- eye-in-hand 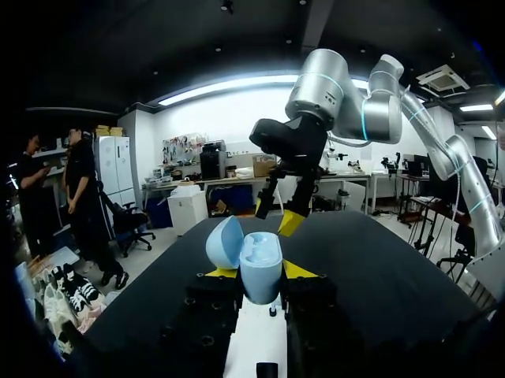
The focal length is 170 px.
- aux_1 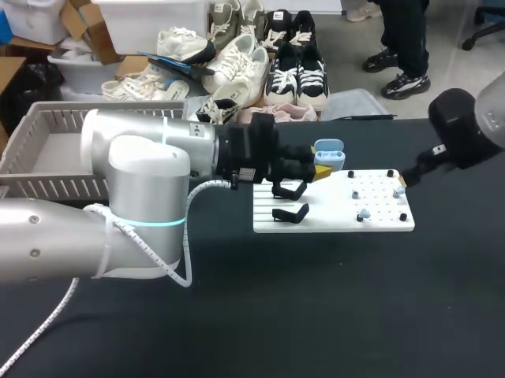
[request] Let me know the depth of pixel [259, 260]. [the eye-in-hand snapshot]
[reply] 9 cm
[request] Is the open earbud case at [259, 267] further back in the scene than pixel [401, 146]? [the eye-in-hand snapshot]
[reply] no
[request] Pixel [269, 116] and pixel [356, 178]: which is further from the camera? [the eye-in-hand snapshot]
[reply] pixel [269, 116]
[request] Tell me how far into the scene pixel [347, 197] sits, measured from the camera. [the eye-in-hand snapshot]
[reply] 263 cm
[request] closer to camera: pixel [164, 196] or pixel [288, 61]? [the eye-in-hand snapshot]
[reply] pixel [288, 61]
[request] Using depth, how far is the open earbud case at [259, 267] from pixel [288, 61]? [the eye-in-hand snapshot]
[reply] 329 cm
